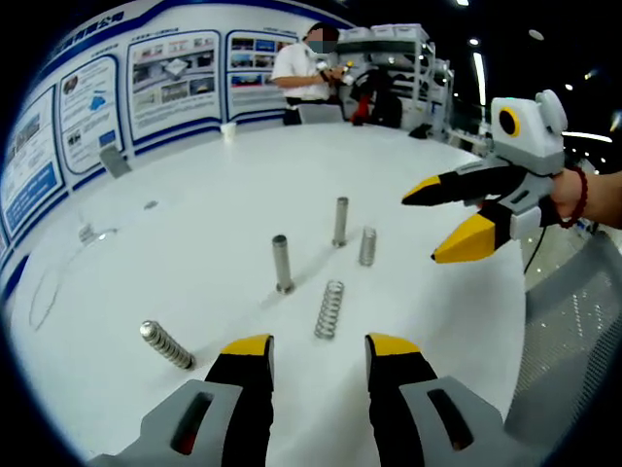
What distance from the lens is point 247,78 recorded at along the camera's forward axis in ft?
5.375

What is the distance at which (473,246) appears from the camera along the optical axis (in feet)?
0.356

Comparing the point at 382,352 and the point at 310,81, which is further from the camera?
the point at 310,81

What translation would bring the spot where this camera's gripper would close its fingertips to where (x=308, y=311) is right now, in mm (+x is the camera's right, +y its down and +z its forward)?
(-10, 3, 52)

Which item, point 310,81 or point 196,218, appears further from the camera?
point 310,81

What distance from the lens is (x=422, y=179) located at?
0.439 meters

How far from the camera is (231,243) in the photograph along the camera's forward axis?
0.773ft

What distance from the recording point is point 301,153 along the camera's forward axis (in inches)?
22.24

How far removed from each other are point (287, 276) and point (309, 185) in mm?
242

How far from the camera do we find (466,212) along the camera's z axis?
0.322m

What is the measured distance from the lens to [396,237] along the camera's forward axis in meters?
0.251

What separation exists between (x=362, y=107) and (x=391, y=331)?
8.116 ft

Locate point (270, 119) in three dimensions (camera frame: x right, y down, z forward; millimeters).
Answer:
(-546, -1439, 2149)

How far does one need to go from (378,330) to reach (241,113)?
238.9 cm

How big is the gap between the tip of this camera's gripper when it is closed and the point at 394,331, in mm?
73

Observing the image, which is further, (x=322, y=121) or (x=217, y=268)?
(x=322, y=121)

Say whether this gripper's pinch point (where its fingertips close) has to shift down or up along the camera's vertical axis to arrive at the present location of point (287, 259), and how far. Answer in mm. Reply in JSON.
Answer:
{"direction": "up", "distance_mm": 42}

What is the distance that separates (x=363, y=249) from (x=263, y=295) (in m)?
0.116

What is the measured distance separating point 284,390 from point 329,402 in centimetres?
3.2

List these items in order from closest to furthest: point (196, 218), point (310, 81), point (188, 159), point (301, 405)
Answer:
point (301, 405) → point (196, 218) → point (188, 159) → point (310, 81)

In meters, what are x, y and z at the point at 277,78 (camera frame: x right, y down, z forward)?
(-0.265, -1.102, 1.088)

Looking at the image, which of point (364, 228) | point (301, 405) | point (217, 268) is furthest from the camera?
point (364, 228)

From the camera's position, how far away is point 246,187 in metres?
0.369

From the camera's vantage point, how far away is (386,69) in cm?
253.2

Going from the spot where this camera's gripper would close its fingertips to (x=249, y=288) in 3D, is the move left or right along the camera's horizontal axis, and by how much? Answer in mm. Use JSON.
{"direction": "left", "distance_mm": 67}

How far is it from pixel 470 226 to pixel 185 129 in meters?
2.221

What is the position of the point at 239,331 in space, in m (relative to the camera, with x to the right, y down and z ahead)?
(-0.062, 0.076, 0.149)
